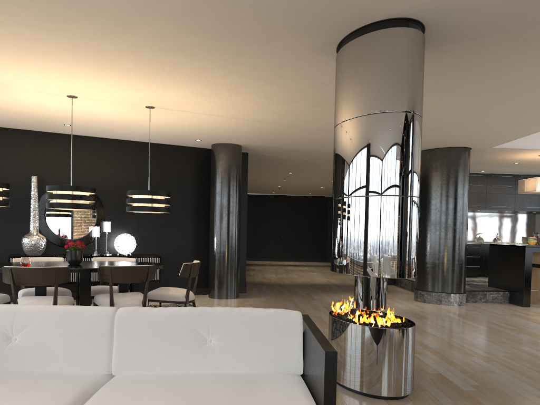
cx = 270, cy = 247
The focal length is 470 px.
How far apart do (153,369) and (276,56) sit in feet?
9.59

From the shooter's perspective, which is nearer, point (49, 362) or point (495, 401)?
point (49, 362)

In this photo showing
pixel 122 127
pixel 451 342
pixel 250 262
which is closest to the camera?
pixel 451 342

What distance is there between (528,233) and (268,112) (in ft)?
29.8

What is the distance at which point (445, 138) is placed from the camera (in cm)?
735

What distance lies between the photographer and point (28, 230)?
7428mm

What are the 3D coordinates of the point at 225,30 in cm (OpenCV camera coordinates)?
(-34, -165, 355)

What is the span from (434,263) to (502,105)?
3381mm

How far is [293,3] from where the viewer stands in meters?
3.11

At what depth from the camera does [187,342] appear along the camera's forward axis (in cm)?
235

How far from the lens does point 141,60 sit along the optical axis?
166 inches

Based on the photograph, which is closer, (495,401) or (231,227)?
(495,401)

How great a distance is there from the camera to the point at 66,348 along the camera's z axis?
2.30 m

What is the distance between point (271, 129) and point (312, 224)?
12.4 meters

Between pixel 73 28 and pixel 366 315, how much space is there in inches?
124

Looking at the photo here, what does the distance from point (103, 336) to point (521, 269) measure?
784 cm

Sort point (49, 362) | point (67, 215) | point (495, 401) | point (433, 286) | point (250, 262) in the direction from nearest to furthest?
point (49, 362)
point (495, 401)
point (67, 215)
point (433, 286)
point (250, 262)

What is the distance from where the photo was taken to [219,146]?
814cm

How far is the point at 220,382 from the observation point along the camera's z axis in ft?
7.07

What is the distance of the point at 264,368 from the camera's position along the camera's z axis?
2364 mm

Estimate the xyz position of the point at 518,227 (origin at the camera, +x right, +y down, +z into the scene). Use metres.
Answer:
(6.37, -0.50, 11.96)

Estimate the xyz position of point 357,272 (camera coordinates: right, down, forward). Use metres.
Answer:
(0.65, 0.19, 3.47)

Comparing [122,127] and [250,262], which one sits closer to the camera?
[122,127]
